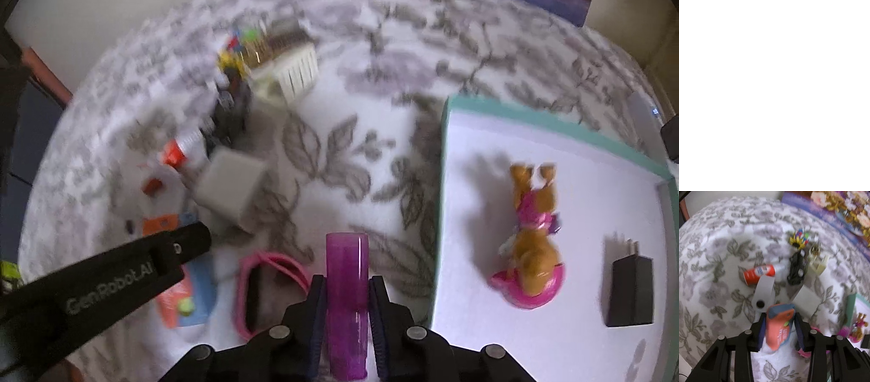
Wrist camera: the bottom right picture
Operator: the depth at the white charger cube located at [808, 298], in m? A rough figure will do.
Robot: 0.13 m
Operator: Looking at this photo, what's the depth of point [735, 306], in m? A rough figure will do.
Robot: 0.14 m
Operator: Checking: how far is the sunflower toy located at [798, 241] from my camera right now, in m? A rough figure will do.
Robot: 0.17 m
